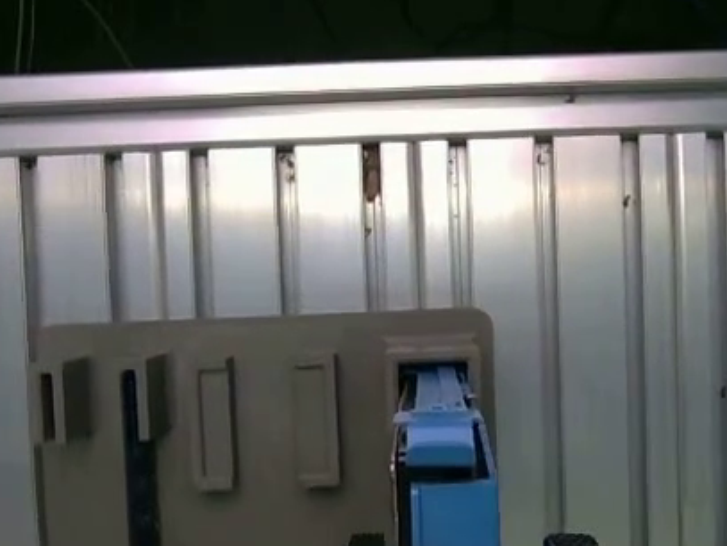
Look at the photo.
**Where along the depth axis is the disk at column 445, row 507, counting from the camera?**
Around 16.8 cm.

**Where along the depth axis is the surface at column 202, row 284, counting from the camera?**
Around 33.9 cm.

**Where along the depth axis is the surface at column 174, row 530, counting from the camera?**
Around 32.9 cm.

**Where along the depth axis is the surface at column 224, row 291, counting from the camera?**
Around 33.6 cm.

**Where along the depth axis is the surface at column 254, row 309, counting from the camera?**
Around 33.4 cm.

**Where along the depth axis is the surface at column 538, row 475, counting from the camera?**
Around 32.4 cm.

